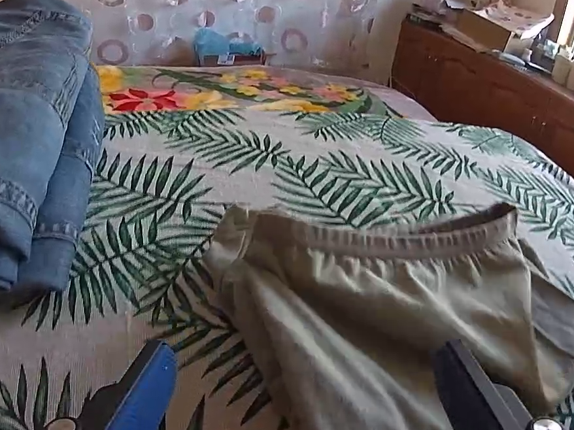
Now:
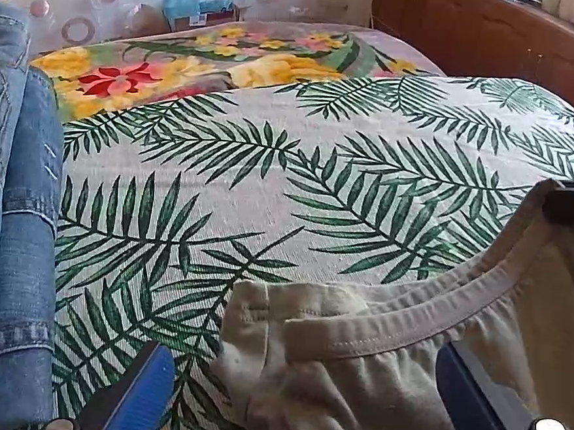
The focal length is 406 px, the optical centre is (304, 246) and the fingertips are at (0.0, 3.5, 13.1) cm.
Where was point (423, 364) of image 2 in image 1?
[345, 270]
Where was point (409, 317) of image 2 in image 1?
[348, 236]
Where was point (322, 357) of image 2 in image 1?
[277, 241]
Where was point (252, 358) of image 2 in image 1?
[230, 250]
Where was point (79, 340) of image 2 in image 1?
[96, 251]
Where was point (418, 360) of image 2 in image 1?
[342, 266]
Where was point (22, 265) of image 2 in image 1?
[66, 188]
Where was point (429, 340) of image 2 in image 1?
[356, 258]
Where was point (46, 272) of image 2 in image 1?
[83, 198]
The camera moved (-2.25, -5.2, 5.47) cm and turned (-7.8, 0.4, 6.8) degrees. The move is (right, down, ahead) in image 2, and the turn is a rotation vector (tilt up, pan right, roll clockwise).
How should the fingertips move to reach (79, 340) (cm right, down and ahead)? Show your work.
In image 1: (96, 251)
Lens distortion: too large to triangulate
Depth ≈ 15.2 cm
Right of the camera ≈ -9.7 cm
Down from the camera ≈ 4.1 cm
From the fingertips = (right, down, depth) - fingertips = (-9.7, 4.1, 15.2) - (0.0, 3.5, 13.1) = (-9.7, 0.6, 2.1) cm
Between the fingers? no
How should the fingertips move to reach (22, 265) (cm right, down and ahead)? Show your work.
In image 1: (66, 188)
Lens distortion: too large to triangulate
Depth ≈ 13.9 cm
Right of the camera ≈ -11.8 cm
Down from the camera ≈ 0.8 cm
From the fingertips = (right, down, depth) - fingertips = (-11.8, 0.8, 13.9) - (0.0, 3.5, 13.1) = (-11.8, -2.7, 0.8) cm
Between the fingers? no
